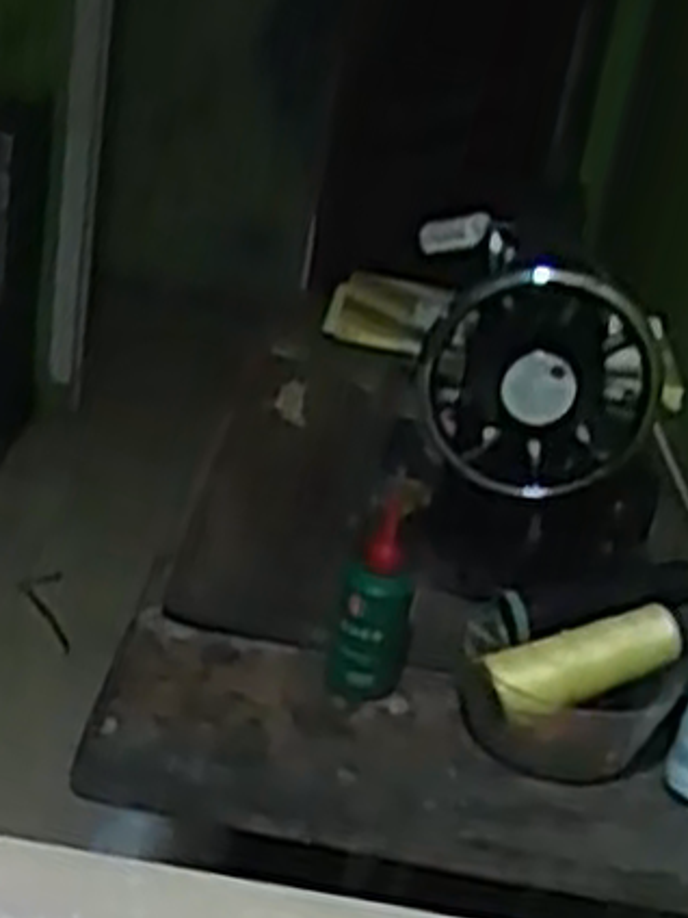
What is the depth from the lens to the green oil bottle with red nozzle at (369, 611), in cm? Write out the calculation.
Edges: (399, 502), (352, 701)
Real size across the view ≈ 11.8 cm
Size in the image = √((399 - 352)² + (701 - 502)²) = 204 px
Focal length ≈ 1630 px
Distance = focal length × real size / size in the image = 1630 × 11.8 / 204 = 94.3 cm
